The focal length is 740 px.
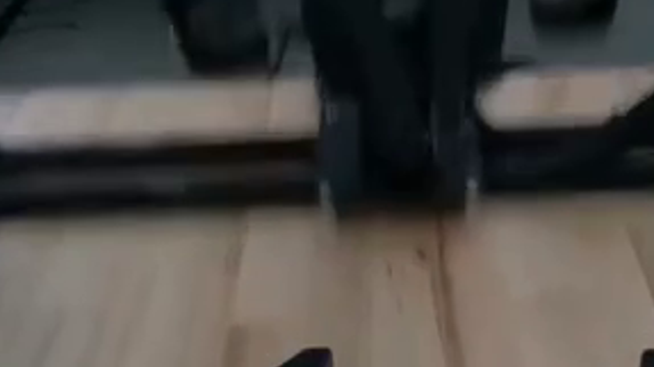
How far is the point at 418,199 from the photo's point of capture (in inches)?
22.18

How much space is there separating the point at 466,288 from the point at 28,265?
0.316 metres

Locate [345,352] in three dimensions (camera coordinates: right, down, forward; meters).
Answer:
(0.012, 0.106, 0.461)

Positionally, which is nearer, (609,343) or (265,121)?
(609,343)

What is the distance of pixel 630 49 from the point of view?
249.2cm

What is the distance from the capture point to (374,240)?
54.2cm

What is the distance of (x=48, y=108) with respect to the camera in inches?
28.56

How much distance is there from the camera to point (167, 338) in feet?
1.603

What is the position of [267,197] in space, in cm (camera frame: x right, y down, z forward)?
(-4.4, 1.2, 59.1)

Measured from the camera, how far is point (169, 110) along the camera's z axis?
70.1cm

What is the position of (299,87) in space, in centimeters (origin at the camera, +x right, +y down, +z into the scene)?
(-2.3, -8.8, 71.5)

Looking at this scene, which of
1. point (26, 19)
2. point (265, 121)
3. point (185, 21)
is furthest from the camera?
point (26, 19)

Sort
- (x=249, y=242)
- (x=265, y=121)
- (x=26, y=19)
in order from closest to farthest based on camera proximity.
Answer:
1. (x=249, y=242)
2. (x=265, y=121)
3. (x=26, y=19)

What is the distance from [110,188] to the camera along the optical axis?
0.602 meters

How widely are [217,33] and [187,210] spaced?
305mm

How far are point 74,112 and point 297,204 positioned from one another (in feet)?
0.835

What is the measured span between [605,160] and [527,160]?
0.195 ft

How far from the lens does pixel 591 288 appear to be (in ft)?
1.571

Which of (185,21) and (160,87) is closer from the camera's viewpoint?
(185,21)

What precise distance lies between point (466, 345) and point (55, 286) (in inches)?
11.43

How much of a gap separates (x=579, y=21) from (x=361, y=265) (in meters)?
0.260

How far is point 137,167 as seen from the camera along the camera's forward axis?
0.626 m

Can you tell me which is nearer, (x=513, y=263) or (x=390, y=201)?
(x=513, y=263)
